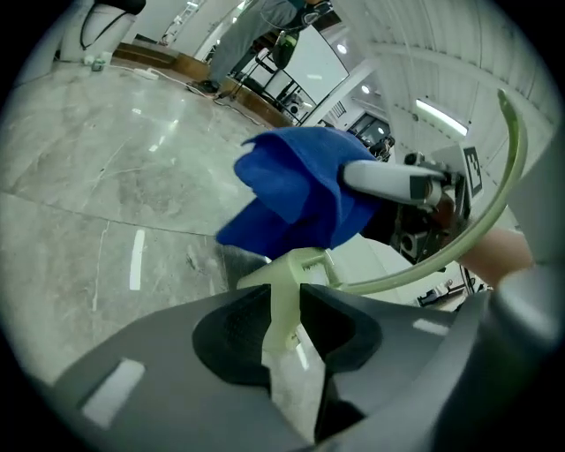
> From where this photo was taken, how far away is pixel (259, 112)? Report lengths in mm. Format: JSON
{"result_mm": 2011}
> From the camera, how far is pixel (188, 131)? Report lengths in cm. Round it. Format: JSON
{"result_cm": 32}
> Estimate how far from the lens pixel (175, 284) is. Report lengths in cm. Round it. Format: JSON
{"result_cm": 12}
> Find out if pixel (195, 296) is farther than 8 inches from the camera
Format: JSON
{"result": false}
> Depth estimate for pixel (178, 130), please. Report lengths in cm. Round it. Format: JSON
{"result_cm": 30}
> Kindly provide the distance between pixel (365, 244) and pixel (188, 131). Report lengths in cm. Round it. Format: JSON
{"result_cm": 127}
